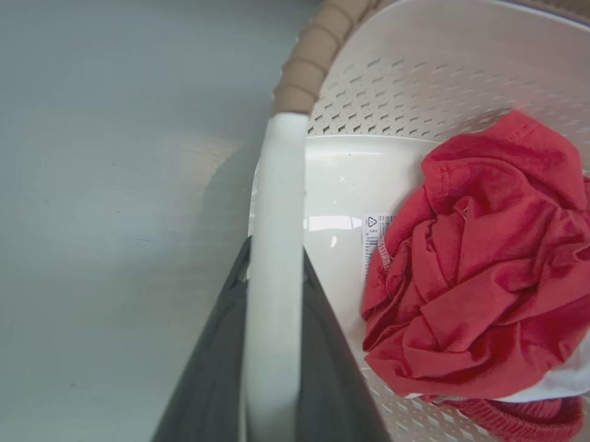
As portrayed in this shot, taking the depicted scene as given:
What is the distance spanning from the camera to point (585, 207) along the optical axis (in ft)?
0.622

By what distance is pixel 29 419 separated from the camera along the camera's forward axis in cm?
16.8

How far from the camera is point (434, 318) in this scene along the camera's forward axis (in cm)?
18.4

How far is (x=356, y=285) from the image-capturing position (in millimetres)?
223

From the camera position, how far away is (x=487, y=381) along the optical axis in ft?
0.534

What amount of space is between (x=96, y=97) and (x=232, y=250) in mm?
137

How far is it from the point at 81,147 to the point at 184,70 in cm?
8.7

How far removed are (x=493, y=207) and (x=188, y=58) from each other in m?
0.228

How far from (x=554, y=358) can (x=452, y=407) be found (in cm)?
6.4

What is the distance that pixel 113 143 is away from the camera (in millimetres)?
190

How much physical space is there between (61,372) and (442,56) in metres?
0.289

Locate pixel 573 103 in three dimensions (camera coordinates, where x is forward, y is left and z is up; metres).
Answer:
(0.180, -0.161, 0.068)

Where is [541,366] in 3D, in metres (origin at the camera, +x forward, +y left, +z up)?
(0.168, -0.138, -0.082)

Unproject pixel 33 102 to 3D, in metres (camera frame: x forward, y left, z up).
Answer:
(0.173, 0.165, 0.076)

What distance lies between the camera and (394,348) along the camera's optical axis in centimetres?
18.7

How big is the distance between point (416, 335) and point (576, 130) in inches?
6.53

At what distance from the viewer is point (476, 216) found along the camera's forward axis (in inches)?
7.79

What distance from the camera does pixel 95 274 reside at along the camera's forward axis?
18.6 cm
